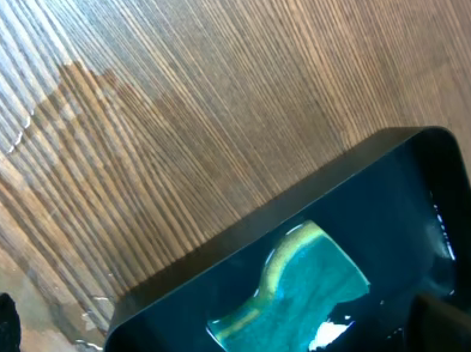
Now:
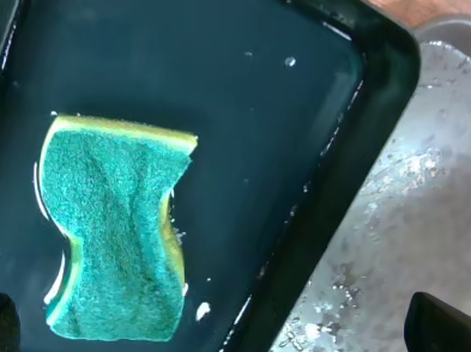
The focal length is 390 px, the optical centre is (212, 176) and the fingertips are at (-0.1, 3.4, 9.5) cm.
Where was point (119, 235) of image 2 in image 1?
[298, 308]
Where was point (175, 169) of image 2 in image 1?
[357, 293]
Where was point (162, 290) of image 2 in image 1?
out of view
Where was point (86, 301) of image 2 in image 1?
[253, 336]
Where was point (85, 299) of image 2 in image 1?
[253, 335]
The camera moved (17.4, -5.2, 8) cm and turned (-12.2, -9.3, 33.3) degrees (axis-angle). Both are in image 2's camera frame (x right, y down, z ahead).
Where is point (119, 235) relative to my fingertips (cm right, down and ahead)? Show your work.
In image 1: (298, 308)
Lens distortion: small
Without the rotation = (298, 308) rotated by (12.2, 9.3, -33.3) degrees = (398, 142)
Disparity in x = 398 - 119 = 279 px
Pixels from centre = 398 - 212 = 186 px
Depth = (focal length * move right - pixels from centre * move ahead) / disparity = (390 * 17.4 - 186 * 8) / 279 = (6786 - 1488) / 279 = 5298 / 279 = 19.0 cm
Right of the camera = (x - centre x) * depth / focal length = (119 - 212) * 19.0 / 390 = -4.5 cm
Down from the camera = (y - centre y) * depth / focal length = (235 - 176) * 19.0 / 390 = 2.9 cm
From the fingertips = (right, down, depth) - fingertips = (-4.5, 2.9, 19.0) - (-0.1, 3.4, 9.5) = (-4.4, -0.5, 9.5) cm
Would the fingertips close on that exact spot? no
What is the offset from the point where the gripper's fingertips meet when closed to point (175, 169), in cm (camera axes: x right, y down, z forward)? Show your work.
In image 1: (357, 293)
Lens distortion: small
Without the rotation = (357, 293) rotated by (12.2, 9.3, -33.3) degrees = (449, 94)
Disparity in x = 449 - 175 = 274 px
Pixels from centre = 449 - 212 = 237 px
Depth = (focal length * move right - pixels from centre * move ahead) / disparity = (390 * 17.4 - 237 * 8) / 274 = (6786 - 1896) / 274 = 4890 / 274 = 17.8 cm
Right of the camera = (x - centre x) * depth / focal length = (175 - 212) * 17.8 / 390 = -1.7 cm
Down from the camera = (y - centre y) * depth / focal length = (169 - 176) * 17.8 / 390 = -0.3 cm
From the fingertips = (right, down, depth) - fingertips = (-1.7, -0.3, 17.8) - (-0.1, 3.4, 9.5) = (-1.6, -3.7, 8.3) cm
Would the fingertips close on that exact spot? no
